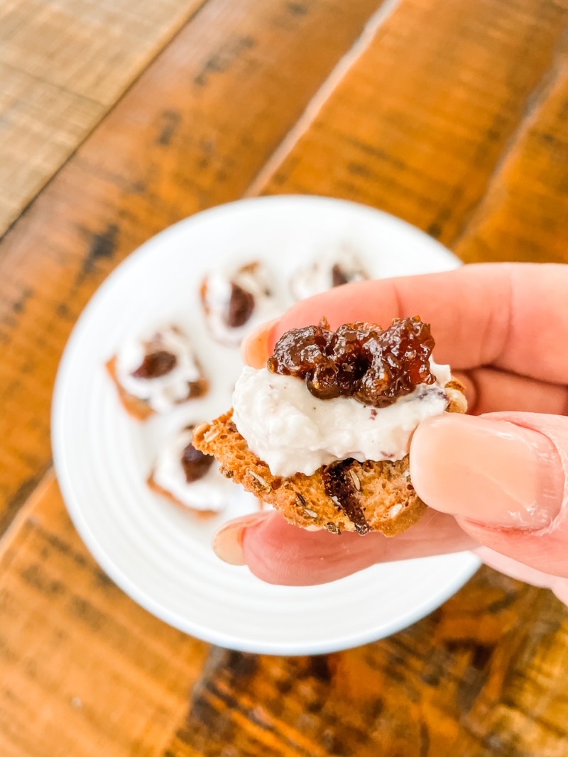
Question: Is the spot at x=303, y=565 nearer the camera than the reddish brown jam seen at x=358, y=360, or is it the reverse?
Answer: reddish brown jam seen at x=358, y=360

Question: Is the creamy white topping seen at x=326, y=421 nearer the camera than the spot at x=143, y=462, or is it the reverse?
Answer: creamy white topping seen at x=326, y=421

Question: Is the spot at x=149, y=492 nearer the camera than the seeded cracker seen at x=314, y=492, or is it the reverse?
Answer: seeded cracker seen at x=314, y=492

